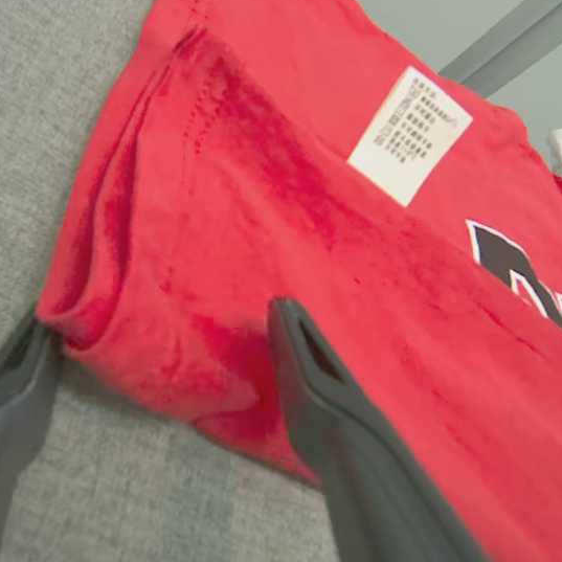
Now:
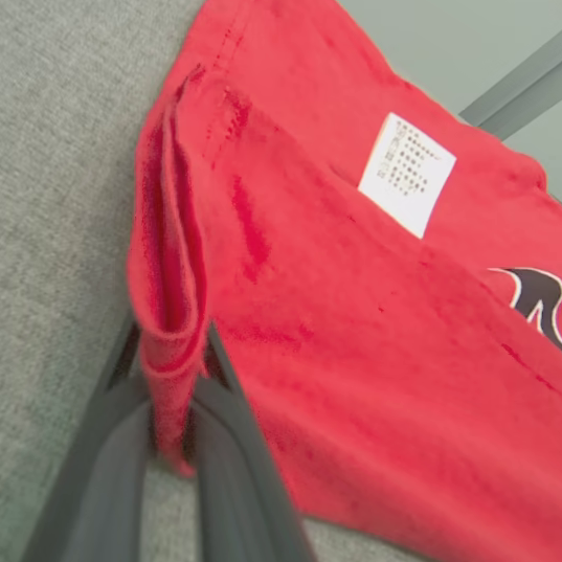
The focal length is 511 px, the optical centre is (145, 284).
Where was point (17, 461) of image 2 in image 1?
out of view
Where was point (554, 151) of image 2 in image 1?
[535, 106]
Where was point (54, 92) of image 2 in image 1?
out of view
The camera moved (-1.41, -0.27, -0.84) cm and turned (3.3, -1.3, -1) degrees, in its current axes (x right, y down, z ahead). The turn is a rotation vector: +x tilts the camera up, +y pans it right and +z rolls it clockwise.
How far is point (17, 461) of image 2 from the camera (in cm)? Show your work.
In image 1: out of view, so can't triangulate
Estimated depth ≈ 8.9 cm
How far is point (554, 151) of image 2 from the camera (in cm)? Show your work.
In image 1: (535, 106)
Lens distortion: too large to triangulate
Estimated depth ≈ 60.7 cm
